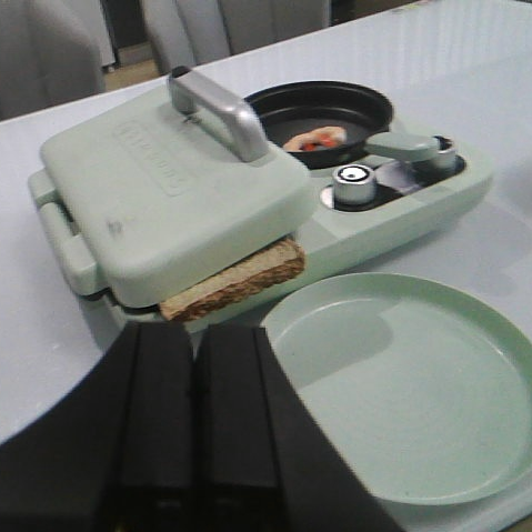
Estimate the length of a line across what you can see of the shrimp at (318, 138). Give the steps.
True size ≈ 6.0 cm
Edges: (285, 143), (345, 134)
Apparent size = √((345 - 285)² + (143 - 134)²) = 61 px
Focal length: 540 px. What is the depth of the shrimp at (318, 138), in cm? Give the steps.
Depth = focal length · true size / apparent size = 540 · 6.0 / 61 = 53.1 cm
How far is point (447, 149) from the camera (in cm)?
45.6
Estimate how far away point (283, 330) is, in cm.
40.8
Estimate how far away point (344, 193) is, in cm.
43.6
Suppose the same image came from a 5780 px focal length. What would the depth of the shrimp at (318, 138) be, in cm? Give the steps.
Depth = focal length · true size / apparent size = 5780 · 6.0 / 61 = 568.5 cm
